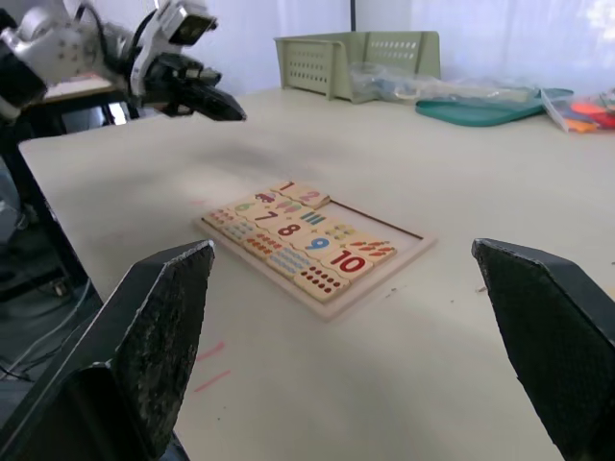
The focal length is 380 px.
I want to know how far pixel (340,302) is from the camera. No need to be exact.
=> About 10 inches
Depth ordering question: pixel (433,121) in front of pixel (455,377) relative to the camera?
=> Nope
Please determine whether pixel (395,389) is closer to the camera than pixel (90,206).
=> Yep
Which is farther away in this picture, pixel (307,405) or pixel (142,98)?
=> Pixel (142,98)
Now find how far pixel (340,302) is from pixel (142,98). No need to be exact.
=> About 12 inches
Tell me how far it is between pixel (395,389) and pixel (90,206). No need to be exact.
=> About 16 inches
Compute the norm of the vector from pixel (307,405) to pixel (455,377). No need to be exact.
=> About 3 inches
